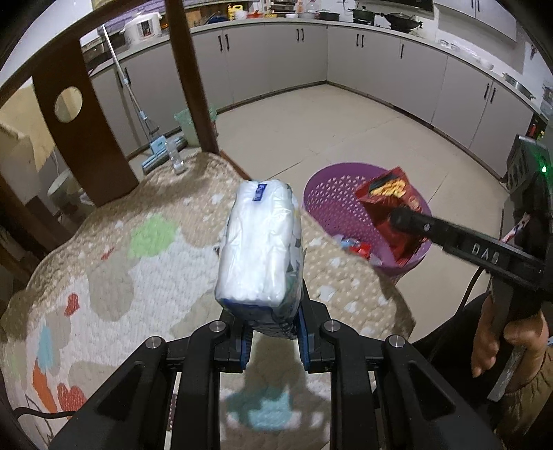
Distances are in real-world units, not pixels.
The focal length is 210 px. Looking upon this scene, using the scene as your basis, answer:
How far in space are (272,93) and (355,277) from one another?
1933 millimetres

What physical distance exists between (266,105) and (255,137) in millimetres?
565

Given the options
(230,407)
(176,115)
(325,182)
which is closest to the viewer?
(230,407)

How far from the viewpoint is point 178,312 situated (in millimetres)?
197

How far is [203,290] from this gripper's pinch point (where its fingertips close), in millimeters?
113

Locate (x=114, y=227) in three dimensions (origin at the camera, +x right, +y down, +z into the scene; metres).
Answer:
(-0.267, -0.004, 0.281)

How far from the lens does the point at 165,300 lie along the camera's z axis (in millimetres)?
205

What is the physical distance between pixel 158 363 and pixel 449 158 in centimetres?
171.5

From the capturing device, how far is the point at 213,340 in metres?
0.07

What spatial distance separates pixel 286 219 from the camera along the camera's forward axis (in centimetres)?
7.1

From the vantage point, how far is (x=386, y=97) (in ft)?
4.84

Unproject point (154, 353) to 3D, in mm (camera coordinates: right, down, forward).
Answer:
(-42, 43, 56)

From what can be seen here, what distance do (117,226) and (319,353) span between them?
354mm

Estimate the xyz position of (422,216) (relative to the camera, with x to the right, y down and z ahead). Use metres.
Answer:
(0.119, -0.011, 0.141)

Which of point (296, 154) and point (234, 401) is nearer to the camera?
point (234, 401)

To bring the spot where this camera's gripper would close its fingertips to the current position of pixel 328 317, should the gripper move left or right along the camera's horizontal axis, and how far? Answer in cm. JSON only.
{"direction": "right", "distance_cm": 2.4}

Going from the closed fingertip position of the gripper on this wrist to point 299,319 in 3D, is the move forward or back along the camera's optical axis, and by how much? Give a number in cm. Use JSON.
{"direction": "back", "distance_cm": 4.6}

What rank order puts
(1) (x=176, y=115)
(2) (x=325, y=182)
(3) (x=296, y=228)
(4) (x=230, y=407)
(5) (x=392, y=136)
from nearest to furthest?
1. (3) (x=296, y=228)
2. (4) (x=230, y=407)
3. (2) (x=325, y=182)
4. (1) (x=176, y=115)
5. (5) (x=392, y=136)

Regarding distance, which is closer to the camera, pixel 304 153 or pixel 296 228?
pixel 296 228

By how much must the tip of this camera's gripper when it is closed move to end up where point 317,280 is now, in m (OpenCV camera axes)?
(0.041, 0.014, 0.071)

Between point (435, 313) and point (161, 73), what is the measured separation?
6.179 ft

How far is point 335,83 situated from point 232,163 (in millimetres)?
2175

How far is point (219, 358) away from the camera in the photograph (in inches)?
2.50

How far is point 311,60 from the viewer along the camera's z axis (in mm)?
1569

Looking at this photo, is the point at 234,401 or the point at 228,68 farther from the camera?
the point at 228,68

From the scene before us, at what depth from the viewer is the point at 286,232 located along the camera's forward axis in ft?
0.23

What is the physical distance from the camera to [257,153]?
1094 millimetres
